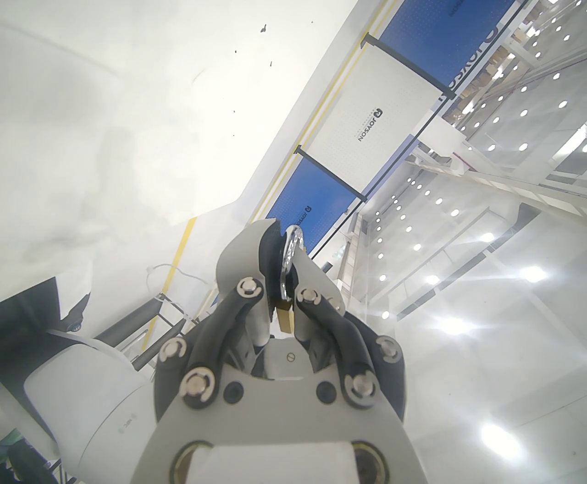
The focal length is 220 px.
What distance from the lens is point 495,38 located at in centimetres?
192.7

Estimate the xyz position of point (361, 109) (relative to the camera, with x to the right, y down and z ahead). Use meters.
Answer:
(0.931, -1.610, 2.609)

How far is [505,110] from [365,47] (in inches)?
227.69

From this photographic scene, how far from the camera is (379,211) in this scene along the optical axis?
9.429 meters

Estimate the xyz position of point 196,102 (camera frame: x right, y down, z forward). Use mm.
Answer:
(-122, -195, 298)

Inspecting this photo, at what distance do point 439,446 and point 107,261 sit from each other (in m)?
6.014

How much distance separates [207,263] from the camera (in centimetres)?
321.3

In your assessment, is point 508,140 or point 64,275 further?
point 508,140

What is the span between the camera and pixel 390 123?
8.286 ft

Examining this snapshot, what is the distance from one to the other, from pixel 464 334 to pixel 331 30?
6.071 meters

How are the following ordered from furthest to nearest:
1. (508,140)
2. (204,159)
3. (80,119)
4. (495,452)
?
(508,140), (495,452), (204,159), (80,119)

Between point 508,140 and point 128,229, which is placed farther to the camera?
point 508,140

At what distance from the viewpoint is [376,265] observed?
788.8cm

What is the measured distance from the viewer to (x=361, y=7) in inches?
77.10

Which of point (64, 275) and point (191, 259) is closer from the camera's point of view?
point (64, 275)

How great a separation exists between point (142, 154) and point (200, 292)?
3854 millimetres

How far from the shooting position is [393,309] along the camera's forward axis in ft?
21.077

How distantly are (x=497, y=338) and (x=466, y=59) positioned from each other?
479.8cm

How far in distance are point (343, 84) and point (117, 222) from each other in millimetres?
3100

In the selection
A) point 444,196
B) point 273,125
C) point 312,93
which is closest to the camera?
point 273,125

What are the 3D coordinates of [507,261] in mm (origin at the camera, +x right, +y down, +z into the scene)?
(4890, 417, 4507)

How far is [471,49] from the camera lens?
1971mm

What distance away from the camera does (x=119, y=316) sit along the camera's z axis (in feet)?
6.576
